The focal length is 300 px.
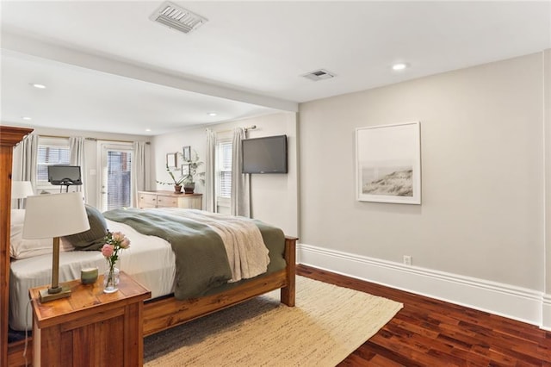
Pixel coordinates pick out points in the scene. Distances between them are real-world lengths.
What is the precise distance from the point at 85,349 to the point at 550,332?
11.3 feet

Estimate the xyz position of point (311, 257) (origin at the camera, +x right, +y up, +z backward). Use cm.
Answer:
(53, -109, -441)

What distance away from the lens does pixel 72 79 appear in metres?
3.26

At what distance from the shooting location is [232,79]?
3324mm

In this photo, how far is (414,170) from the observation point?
11.1 feet

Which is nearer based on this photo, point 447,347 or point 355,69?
point 447,347

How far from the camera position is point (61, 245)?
216 centimetres

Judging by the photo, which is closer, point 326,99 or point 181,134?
point 326,99

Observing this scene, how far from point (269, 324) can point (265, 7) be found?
8.08 feet

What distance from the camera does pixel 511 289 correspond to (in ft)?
9.13

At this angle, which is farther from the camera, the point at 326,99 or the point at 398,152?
the point at 326,99

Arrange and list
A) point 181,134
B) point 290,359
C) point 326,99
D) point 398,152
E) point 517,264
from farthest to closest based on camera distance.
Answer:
point 181,134 → point 326,99 → point 398,152 → point 517,264 → point 290,359

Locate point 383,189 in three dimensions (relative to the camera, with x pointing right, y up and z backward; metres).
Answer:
(1.31, -0.08, -3.62)

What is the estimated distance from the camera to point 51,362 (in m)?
1.41

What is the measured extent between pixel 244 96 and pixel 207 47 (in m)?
1.31

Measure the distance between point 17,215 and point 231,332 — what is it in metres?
1.90

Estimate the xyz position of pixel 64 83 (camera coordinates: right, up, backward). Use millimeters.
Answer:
(-2417, 1137, -3406)

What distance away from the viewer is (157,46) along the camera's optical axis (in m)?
2.47

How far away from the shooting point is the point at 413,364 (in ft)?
6.82

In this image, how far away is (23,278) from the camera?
1780 millimetres

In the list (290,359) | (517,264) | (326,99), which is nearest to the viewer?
(290,359)

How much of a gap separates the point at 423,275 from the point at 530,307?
36.3 inches

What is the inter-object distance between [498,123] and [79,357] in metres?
3.69
